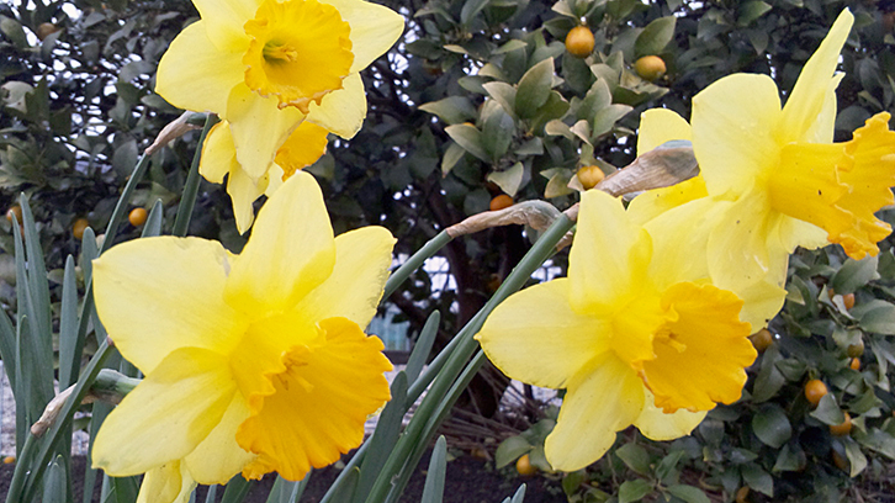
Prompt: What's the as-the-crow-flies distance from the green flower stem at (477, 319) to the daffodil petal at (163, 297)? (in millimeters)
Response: About 117mm

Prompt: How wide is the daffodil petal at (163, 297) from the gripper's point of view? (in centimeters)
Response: About 3.7cm

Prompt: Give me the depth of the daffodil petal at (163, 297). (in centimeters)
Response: About 29.5cm

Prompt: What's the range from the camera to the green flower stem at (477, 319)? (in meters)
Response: About 0.371m

